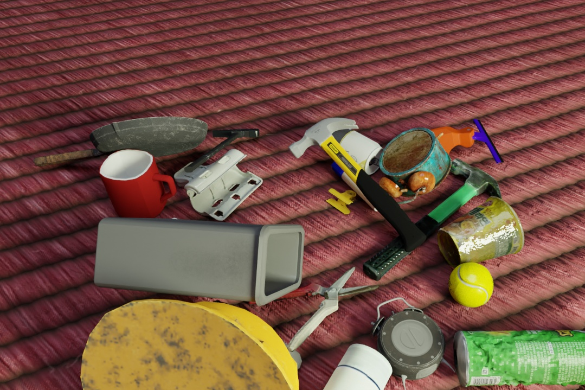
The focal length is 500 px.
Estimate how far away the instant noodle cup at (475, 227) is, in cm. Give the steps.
Edge pixels: (446, 261), (517, 215)
True span across the view ~ 13.5 cm
Span in pixels = sqrt((517 - 446)**2 + (261 - 215)**2) = 85 px
Distance = focal length * true span / span in pixels = 500 * 13.5 / 85 = 79.4 cm
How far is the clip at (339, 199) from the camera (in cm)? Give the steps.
Edge pixels: (328, 191), (354, 200)
True span across the view ~ 5.0 cm
Span in pixels = sqrt((354 - 328)**2 + (200 - 191)**2) = 28 px
Distance = focal length * true span / span in pixels = 500 * 5.0 / 28 = 89.3 cm
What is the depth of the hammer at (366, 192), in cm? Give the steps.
Edge pixels: (304, 133), (425, 237)
True span across the view ~ 27.9 cm
Span in pixels = sqrt((425 - 304)**2 + (237 - 133)**2) = 160 px
Distance = focal length * true span / span in pixels = 500 * 27.9 / 160 = 87.2 cm
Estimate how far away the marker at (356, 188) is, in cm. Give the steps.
Edge pixels: (331, 163), (376, 210)
True span across the view ~ 12.0 cm
Span in pixels = sqrt((376 - 331)**2 + (210 - 163)**2) = 65 px
Distance = focal length * true span / span in pixels = 500 * 12.0 / 65 = 92.3 cm
